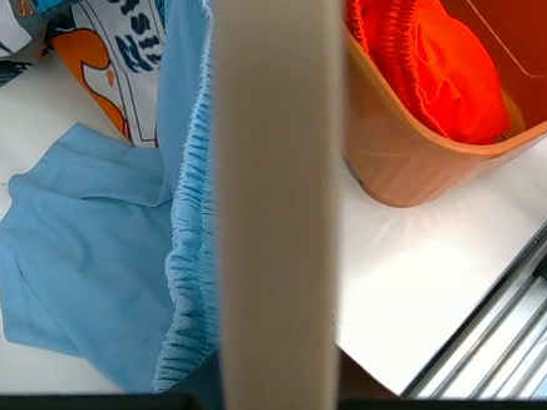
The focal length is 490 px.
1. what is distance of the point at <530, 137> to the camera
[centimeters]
41.1 centimeters
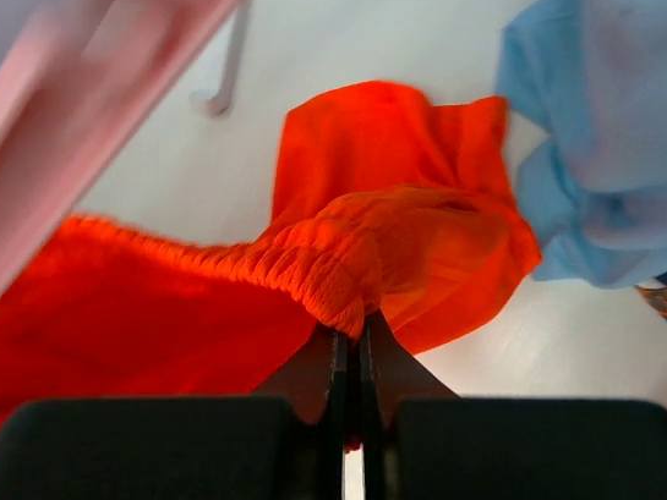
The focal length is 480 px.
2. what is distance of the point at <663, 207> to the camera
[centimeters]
21.1 centimeters
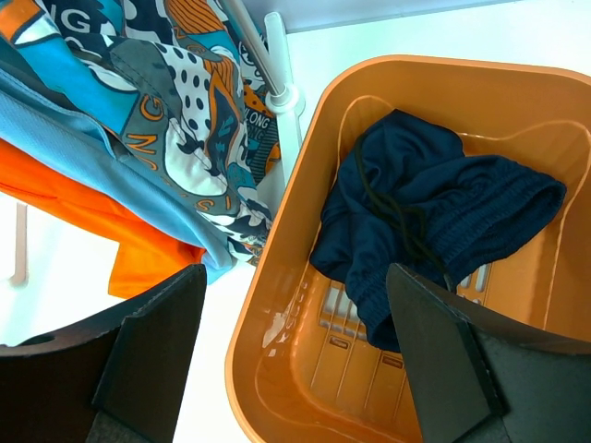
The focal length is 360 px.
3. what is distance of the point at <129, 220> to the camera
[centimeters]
37.0 centimeters
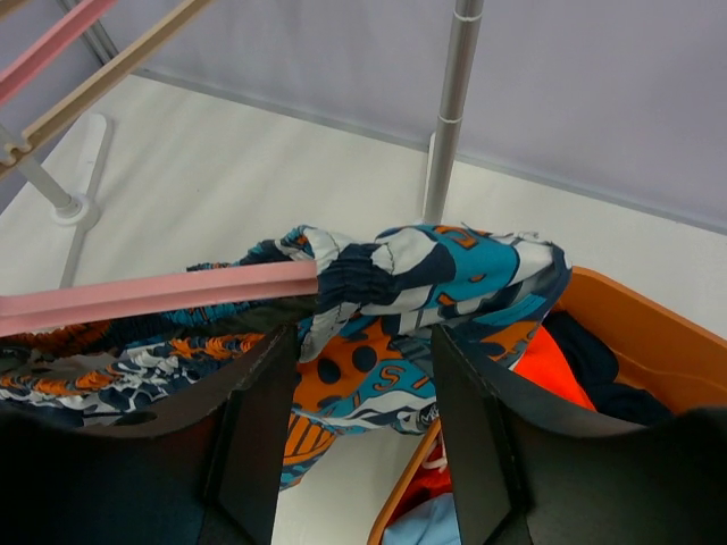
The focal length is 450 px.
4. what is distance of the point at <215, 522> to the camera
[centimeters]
7.3 centimeters
